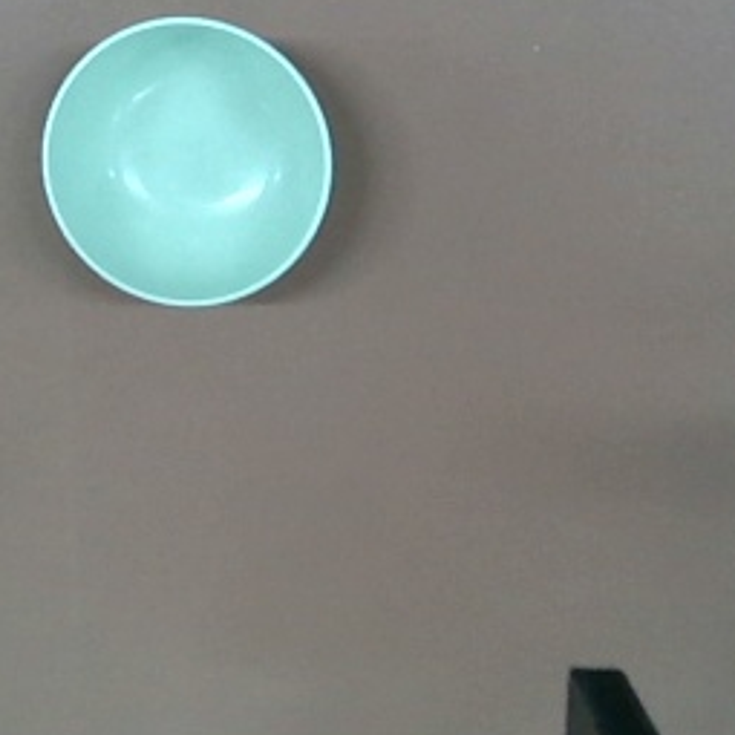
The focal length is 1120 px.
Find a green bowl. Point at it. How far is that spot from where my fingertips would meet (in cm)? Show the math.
Where the fingertips would meet: at (250, 693), depth ≈ 16.4 cm
Green bowl: at (185, 139), depth ≈ 56.7 cm
Forward = object depth − fingertip depth = 56.7 − 16.4 = 40.3 cm
Right of the fingertips ≈ -5.9 cm
Down from the fingertips ≈ -13.4 cm
Straight-line distance = √(forward² + right² + down²) = √(40.3² + (-5.9)² + (-13.4)²) = 42.9 cm
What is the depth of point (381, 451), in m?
0.605
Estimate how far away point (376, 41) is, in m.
0.558
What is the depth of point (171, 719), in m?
0.645
